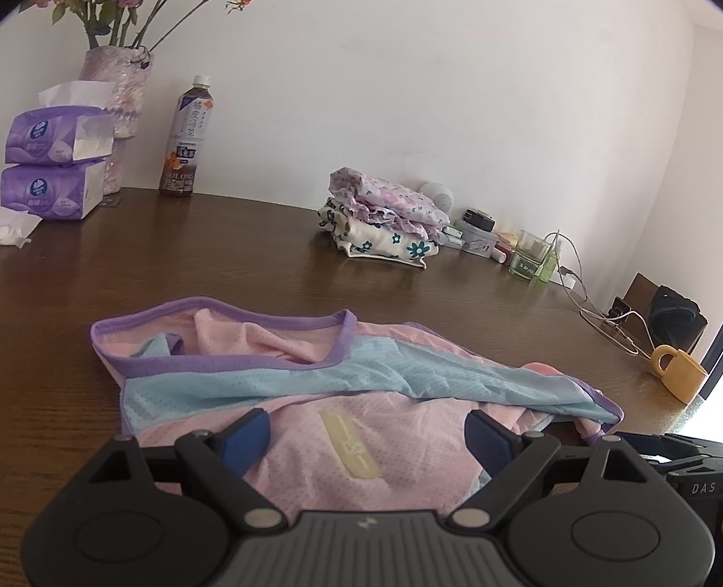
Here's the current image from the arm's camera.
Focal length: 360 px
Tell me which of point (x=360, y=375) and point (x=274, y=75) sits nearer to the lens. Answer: Point (x=360, y=375).
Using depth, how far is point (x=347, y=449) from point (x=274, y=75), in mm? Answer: ~648 millimetres.
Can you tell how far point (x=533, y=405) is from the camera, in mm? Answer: ~258 millimetres.
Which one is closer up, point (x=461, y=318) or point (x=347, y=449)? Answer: Point (x=347, y=449).
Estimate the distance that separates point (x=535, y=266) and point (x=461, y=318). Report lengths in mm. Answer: ~484 millimetres.
